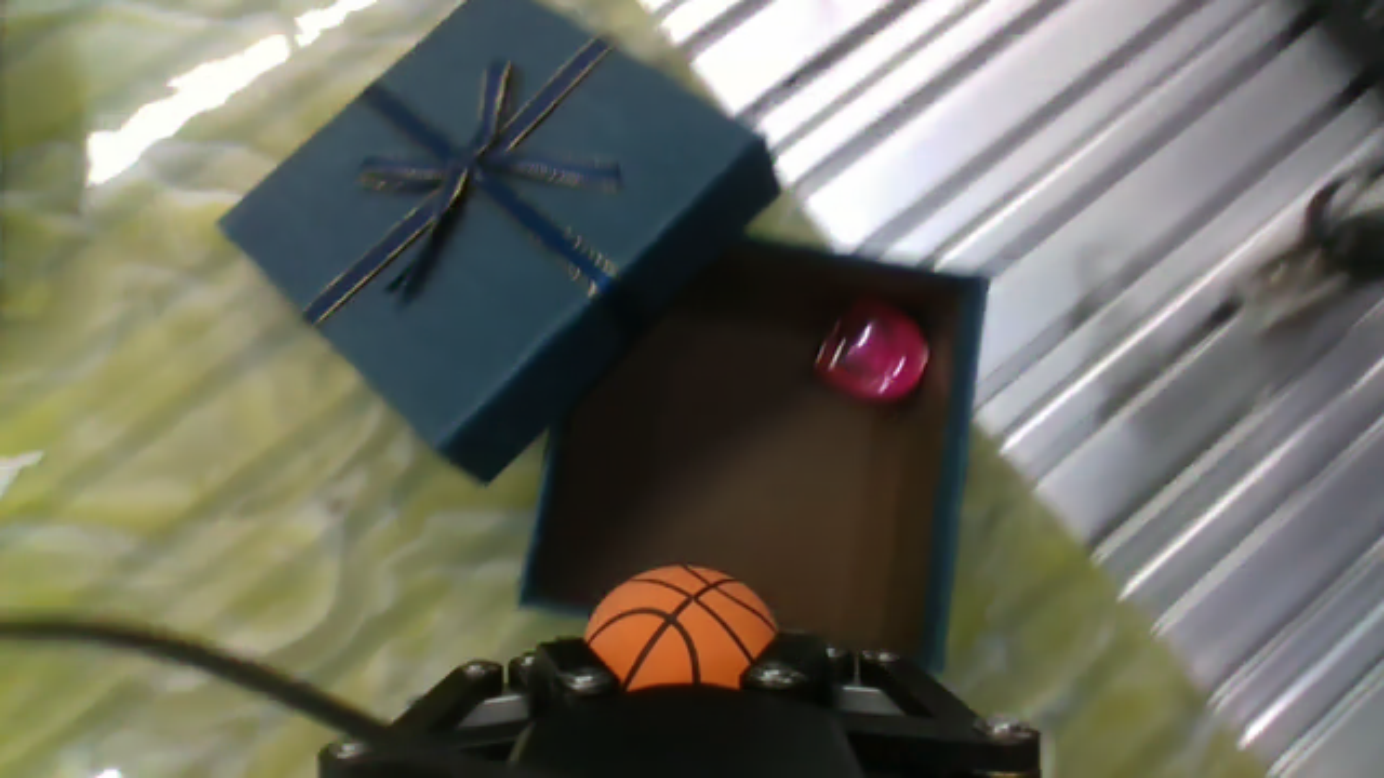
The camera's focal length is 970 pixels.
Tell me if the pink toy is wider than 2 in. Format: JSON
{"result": false}
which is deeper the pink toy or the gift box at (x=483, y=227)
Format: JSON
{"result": "pink toy"}
